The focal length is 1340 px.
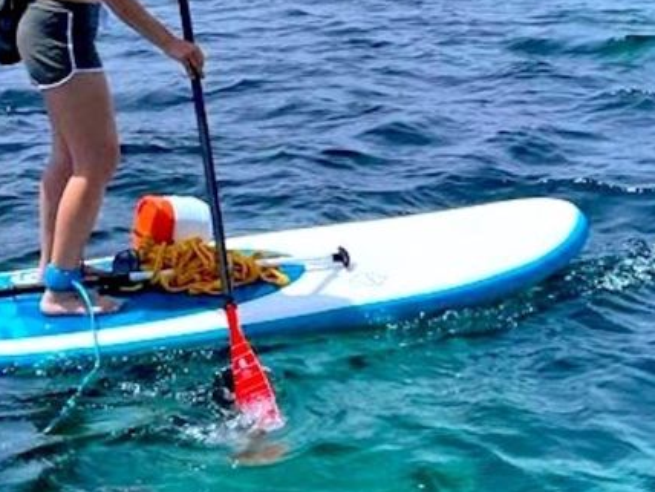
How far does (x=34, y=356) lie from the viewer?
6200 millimetres

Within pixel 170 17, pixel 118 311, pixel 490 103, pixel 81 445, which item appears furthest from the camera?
pixel 170 17

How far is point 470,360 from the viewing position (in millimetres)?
6481

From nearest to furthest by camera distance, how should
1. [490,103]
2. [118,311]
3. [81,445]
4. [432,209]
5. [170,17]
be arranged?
[81,445] → [118,311] → [432,209] → [490,103] → [170,17]

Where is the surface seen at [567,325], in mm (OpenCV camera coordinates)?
(1207, 399, 6925)

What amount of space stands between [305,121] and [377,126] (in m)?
0.67

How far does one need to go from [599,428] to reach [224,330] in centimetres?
181

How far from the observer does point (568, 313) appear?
7082mm

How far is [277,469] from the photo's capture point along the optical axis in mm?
5359

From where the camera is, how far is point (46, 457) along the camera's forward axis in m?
5.42

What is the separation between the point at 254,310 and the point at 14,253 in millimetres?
2024

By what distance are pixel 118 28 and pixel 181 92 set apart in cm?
477

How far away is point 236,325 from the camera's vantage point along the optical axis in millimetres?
5965

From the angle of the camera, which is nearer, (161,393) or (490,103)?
(161,393)

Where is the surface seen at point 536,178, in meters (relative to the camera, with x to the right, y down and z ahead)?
(1.47, -0.48, 9.60)

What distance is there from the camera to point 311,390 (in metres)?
6.14

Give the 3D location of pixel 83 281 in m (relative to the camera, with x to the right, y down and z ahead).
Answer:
(-1.21, 0.18, 6.60)

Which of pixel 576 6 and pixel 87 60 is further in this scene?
pixel 576 6

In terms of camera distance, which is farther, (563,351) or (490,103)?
(490,103)

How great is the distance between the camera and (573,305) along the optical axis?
719cm

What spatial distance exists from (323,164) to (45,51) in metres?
4.55

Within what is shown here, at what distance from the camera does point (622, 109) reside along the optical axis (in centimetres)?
1193

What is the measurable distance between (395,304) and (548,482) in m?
1.72
